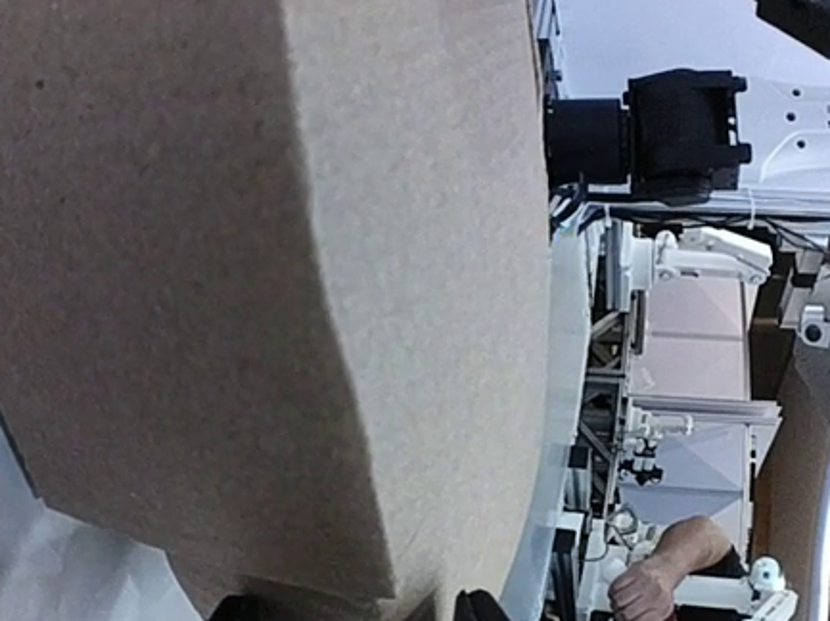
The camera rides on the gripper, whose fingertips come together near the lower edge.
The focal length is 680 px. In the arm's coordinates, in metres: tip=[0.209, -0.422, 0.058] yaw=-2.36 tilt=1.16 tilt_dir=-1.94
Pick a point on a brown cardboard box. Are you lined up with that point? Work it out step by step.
Brown cardboard box: at (211, 83)
Where the gripper would land if lowered straight down: (355, 619)
Error right in the picture ≈ -0.036 m
Error up in the picture ≈ 0.071 m
Picture right, in the arm's axes = (cos(yaw), sin(yaw)) = (cos(-2.36), sin(-2.36)) = (-0.710, -0.704)
Picture up, in the arm's axes = (-sin(yaw), cos(yaw)) = (0.704, -0.710)
Move = error right × picture right + error up × picture up = -0.036 × (-0.710, -0.704) + 0.071 × (0.704, -0.710) = (0.076, -0.025) m
New position = tip + move = (0.209, -0.422) + (0.076, -0.025) = (0.285, -0.447) m
Distance to move = √(0.076² + (-0.025)²) = 0.080 m
Lined up (within 0.02 m)? 0.080 ≥ 0.02, so no
